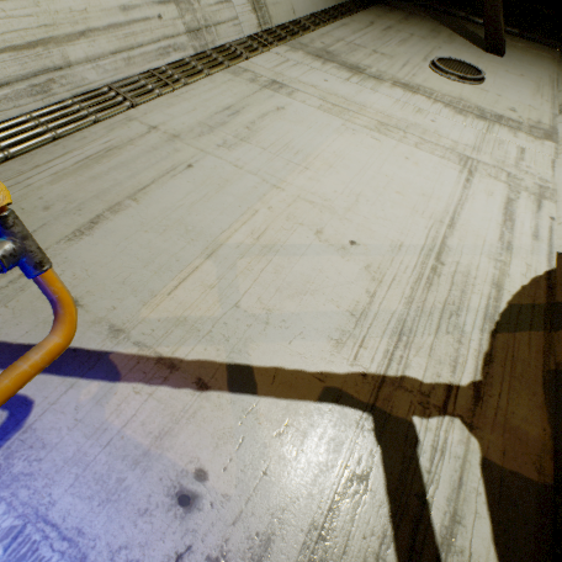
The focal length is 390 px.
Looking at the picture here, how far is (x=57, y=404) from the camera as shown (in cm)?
164

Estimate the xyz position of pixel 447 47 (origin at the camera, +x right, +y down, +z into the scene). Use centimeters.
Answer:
(288, -405, 713)

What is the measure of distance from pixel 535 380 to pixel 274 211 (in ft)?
6.32

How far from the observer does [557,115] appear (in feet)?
18.5

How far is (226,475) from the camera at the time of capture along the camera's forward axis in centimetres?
158

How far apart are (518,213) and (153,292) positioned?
315 cm

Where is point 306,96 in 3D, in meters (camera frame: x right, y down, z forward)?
(0.27, -2.04, 4.46)

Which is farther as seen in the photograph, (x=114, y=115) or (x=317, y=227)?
(x=114, y=115)

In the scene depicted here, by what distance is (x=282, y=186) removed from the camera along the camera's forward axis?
313cm

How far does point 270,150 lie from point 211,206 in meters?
1.01

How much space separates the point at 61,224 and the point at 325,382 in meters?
1.84

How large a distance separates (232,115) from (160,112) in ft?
2.19

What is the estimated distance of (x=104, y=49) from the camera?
3.62 m

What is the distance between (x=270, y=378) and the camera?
1930 millimetres

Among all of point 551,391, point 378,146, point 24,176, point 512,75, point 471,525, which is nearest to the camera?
point 471,525

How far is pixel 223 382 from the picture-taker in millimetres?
1865

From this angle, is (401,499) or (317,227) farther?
(317,227)

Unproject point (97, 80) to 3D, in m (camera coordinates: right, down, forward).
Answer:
(-1.66, -1.80, 3.55)

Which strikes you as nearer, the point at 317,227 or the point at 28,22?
the point at 317,227

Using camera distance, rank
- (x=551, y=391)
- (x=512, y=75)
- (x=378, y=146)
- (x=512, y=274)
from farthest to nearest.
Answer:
(x=512, y=75), (x=378, y=146), (x=512, y=274), (x=551, y=391)

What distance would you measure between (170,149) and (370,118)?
230cm

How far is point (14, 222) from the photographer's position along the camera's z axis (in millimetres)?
1263

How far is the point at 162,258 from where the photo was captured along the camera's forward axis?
2.35m
